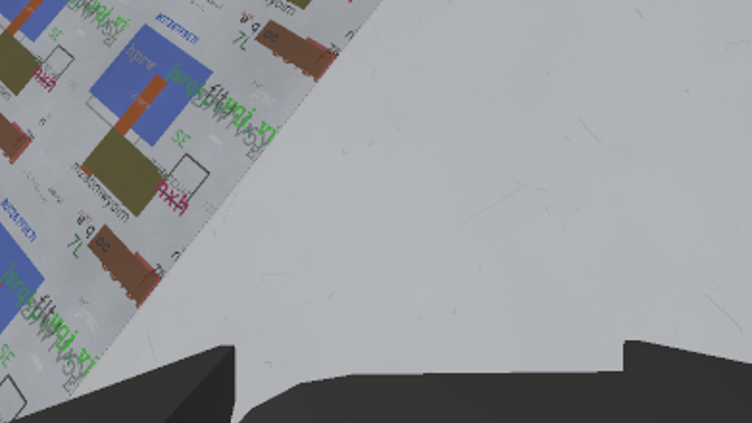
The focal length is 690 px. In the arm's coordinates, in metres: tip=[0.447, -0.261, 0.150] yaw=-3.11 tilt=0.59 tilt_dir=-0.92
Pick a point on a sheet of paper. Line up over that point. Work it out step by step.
Sheet of paper: at (58, 147)
Where the gripper would land: (481, 391)
Error right in the image ≈ -0.165 m
Error up in the image ≈ 0.101 m
Image right, in the arm's axes = (cos(yaw), sin(yaw)) = (cos(-3.11), sin(-3.11)) = (-1.000, -0.032)
Image up, in the arm's axes = (-sin(yaw), cos(yaw)) = (0.032, -1.000)
Move = error right · image right + error up · image up = -0.165 · (-1.000, -0.032) + 0.101 · (0.032, -1.000) = (0.168, -0.096) m
New position = tip + move = (0.447, -0.261) + (0.168, -0.096) = (0.615, -0.357) m
Distance to move = √(0.168² + (-0.096)²) = 0.193 m
Already lined up (within 0.02 m)? 0.193 ≥ 0.02, so no
